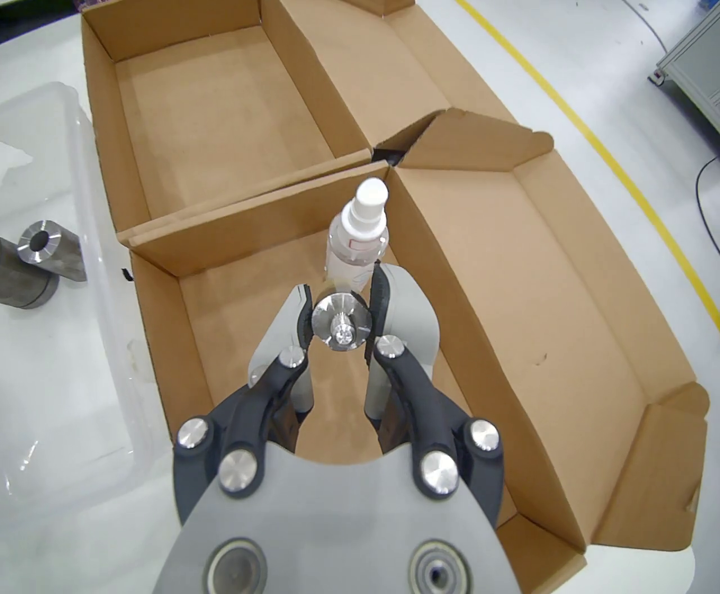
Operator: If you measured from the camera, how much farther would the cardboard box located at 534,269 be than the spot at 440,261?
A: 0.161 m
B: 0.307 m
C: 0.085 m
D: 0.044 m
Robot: D
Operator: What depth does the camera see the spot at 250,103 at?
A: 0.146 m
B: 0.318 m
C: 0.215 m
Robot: B
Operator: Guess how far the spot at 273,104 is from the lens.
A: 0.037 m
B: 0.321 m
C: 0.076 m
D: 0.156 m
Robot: B
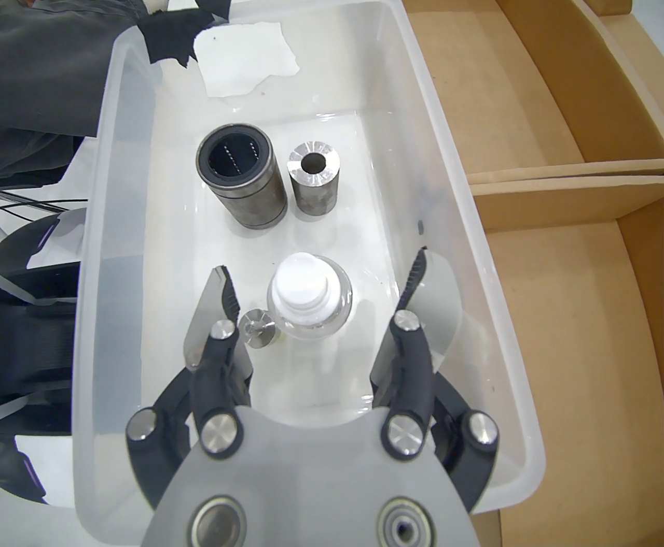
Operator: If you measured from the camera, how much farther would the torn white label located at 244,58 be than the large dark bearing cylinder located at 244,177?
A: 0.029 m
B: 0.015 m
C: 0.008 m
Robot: A
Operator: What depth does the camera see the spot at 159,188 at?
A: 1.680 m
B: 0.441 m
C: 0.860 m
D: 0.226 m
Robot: D
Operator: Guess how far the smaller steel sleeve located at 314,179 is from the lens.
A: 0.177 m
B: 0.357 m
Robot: A
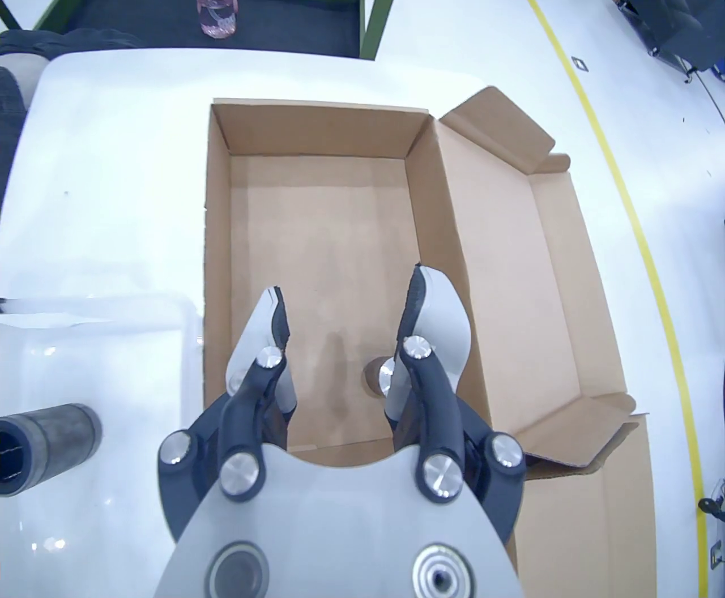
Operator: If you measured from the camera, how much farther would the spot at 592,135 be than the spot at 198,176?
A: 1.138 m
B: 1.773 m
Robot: A
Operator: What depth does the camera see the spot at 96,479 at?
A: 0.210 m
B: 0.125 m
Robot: A
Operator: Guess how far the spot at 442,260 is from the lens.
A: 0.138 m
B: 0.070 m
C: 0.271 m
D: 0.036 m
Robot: C
